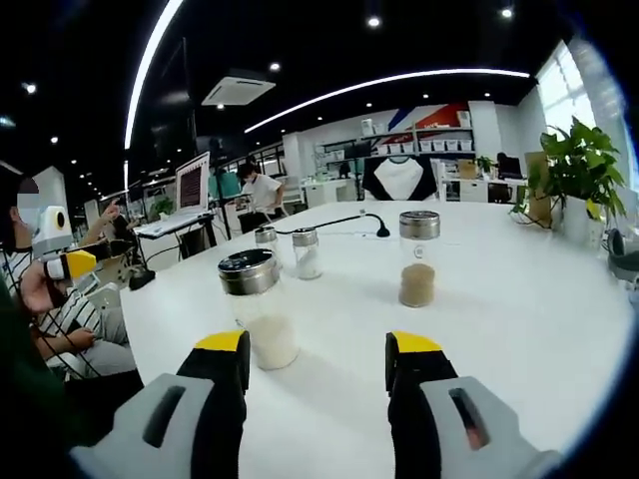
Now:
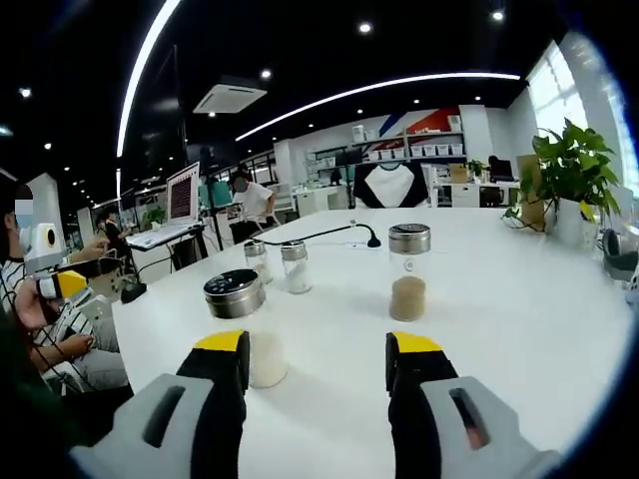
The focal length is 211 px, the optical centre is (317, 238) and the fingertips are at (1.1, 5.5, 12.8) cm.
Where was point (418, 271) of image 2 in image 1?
[428, 259]
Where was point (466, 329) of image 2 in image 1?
[474, 318]
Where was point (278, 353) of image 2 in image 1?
[288, 337]
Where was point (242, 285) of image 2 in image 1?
[256, 264]
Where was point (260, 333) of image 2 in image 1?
[271, 316]
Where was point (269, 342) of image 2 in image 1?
[279, 326]
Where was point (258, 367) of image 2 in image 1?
[268, 349]
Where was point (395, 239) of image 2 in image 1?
[406, 224]
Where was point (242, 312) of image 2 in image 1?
[256, 289]
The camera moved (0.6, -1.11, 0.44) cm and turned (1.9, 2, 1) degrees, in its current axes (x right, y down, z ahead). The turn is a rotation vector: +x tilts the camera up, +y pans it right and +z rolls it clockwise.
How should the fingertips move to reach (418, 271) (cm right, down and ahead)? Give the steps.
Match in image 1: (428, 259)
Lens distortion: small
Without the rotation = (428, 259) rotated by (-1.9, -2, -1) degrees = (420, 264)
Disparity in y = 264 - 271 = -7 px, too small to triangulate
Depth: about 23.2 cm
Right of the camera: about 12.2 cm
Down from the camera: about 4.0 cm
From the fingertips = (right, down, depth) - fingertips = (12.2, 4.0, 23.2) - (1.1, 5.5, 12.8) = (11.1, -1.5, 10.4) cm
Would closing now pinch that exact spot? no
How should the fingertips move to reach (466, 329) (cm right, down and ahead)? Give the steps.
Match in image 1: (474, 318)
Lens distortion: too large to triangulate
Depth: about 19.8 cm
Right of the camera: about 18.8 cm
Down from the camera: about 11.5 cm
From the fingertips = (right, down, depth) - fingertips = (18.8, 11.5, 19.8) - (1.1, 5.5, 12.8) = (17.7, 6.0, 7.0) cm
Would closing now pinch that exact spot? no
